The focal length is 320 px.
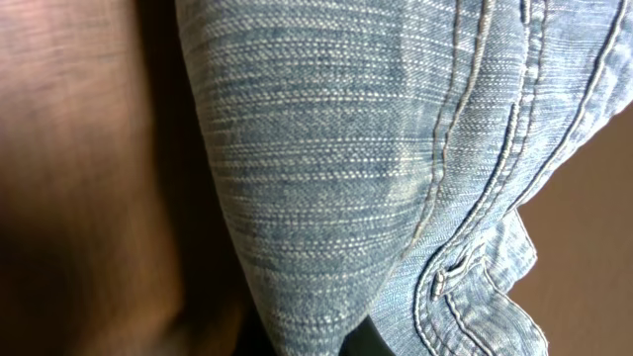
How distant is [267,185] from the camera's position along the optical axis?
58 mm

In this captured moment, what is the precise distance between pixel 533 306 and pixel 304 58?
0.331 meters

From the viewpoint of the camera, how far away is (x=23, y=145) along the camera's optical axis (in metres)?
0.062

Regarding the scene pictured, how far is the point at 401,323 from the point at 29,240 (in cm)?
10.7

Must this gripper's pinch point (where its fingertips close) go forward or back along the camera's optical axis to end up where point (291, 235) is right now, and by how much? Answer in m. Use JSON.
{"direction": "back", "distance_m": 0.035}

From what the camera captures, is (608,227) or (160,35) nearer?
(160,35)

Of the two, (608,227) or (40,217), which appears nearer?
(40,217)

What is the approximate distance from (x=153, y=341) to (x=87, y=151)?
0.051m

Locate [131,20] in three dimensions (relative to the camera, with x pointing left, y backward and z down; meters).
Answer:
(0.041, -0.070, -0.035)

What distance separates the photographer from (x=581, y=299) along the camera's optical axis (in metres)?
0.262

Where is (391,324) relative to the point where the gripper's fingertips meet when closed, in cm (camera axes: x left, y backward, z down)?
(-2.6, -1.4, 1.6)

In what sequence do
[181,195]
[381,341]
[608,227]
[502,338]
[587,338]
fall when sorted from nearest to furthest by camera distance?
[381,341], [181,195], [502,338], [608,227], [587,338]

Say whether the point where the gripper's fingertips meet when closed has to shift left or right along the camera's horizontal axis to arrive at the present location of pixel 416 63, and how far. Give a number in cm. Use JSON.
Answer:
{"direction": "right", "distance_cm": 2.1}

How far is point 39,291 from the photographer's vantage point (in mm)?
65

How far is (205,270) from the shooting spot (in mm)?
88

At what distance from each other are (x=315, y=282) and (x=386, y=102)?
37mm

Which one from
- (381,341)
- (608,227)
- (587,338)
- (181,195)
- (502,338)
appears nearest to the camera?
(381,341)

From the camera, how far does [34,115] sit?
0.062 metres

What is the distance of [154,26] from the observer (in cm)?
7.2

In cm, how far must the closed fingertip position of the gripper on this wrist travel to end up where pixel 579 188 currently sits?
25.4

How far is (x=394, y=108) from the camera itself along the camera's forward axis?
0.202 feet

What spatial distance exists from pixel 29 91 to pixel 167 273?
48 mm

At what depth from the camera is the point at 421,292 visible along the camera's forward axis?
116mm

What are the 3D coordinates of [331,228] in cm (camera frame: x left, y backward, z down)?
(-0.3, -6.1, 0.9)

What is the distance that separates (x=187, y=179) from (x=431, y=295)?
0.316 ft

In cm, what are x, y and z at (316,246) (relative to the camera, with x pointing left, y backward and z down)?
(0.0, -6.1, 1.3)

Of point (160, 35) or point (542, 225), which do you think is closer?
point (160, 35)
